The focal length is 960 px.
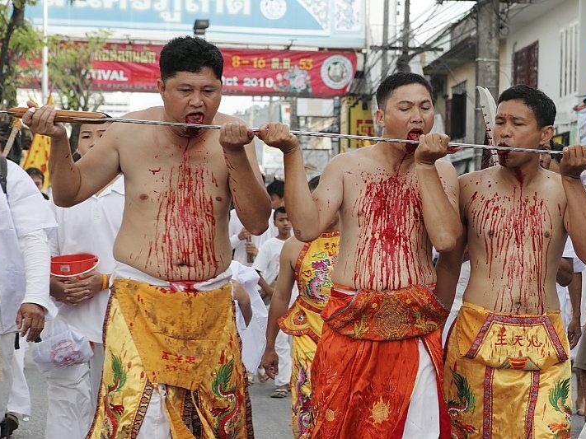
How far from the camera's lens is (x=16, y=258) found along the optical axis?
15.9 ft

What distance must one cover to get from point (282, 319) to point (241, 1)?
1979cm

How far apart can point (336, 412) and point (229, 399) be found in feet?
1.53

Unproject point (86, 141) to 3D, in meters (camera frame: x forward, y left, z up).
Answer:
(5.85, 1.26, 0.48)

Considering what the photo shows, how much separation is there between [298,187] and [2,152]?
16.3 ft

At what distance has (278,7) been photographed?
81.0ft

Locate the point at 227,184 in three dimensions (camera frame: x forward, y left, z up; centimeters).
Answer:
(419, 29, 15)

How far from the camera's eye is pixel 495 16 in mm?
13271

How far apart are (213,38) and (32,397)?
1728cm

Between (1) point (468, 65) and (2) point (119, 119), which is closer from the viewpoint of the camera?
(2) point (119, 119)

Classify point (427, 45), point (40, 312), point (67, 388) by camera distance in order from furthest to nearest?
point (427, 45) > point (67, 388) > point (40, 312)

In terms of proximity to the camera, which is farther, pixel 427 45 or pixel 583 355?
pixel 427 45

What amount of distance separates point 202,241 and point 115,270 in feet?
1.33

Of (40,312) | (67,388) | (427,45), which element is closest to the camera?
(40,312)

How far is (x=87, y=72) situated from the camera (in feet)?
80.6

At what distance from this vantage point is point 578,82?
15.5 m

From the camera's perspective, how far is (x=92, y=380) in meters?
5.64

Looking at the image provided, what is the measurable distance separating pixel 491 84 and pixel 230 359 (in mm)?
9669

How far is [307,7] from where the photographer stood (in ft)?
81.2

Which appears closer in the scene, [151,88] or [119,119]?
[119,119]

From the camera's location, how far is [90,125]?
5.83 metres

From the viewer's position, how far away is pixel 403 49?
67.1 ft

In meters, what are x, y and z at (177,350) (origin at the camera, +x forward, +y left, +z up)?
(4.03, 0.49, -0.55)
